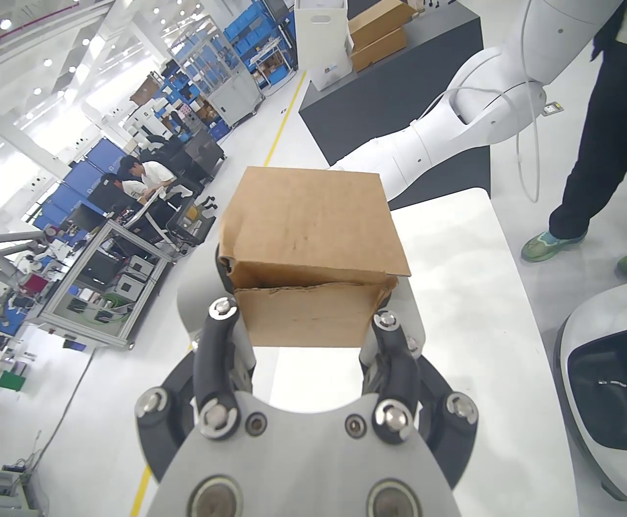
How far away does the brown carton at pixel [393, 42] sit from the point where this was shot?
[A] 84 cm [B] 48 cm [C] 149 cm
[A]
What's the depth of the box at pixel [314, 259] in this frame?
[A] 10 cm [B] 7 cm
[A]
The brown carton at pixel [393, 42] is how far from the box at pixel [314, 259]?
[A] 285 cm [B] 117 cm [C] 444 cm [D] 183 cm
[B]
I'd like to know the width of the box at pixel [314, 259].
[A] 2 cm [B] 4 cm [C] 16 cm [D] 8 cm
[D]
